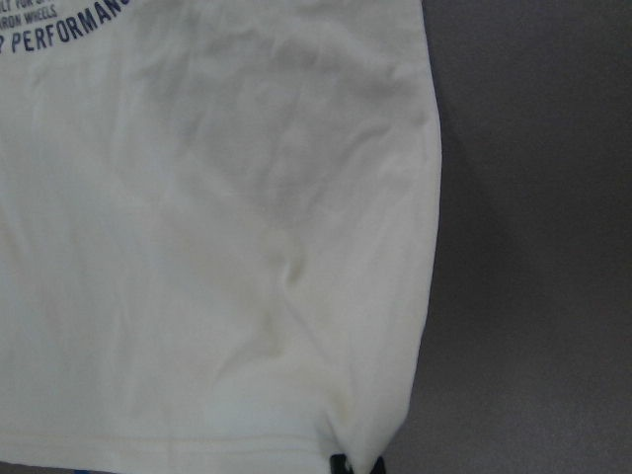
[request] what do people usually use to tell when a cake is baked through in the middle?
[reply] a toothpick or skewer
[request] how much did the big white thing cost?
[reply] i can't tell its price from a photo.
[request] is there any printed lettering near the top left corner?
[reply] yes, there's some dark lettering printed up there.
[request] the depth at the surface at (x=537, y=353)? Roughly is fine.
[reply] Close to 20 centimeters.
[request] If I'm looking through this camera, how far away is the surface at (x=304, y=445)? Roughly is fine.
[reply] Depth: 22 centimeters.
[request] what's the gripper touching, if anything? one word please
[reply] fabric
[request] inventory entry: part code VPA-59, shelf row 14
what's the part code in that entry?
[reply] VPA-59
